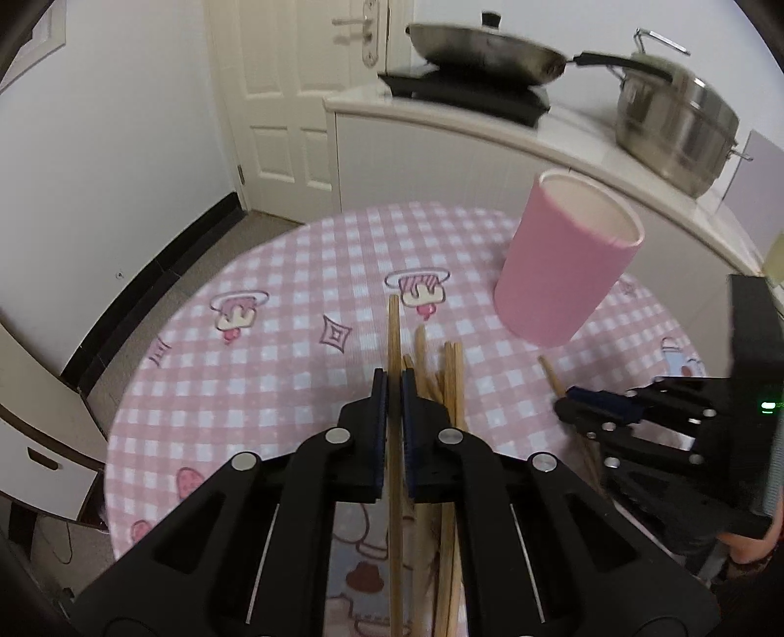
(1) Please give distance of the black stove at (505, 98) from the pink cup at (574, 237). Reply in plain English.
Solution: The distance is about 354 millimetres.
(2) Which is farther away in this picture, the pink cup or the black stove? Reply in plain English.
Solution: The black stove is the more distant one.
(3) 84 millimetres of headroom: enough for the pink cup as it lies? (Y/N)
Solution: N
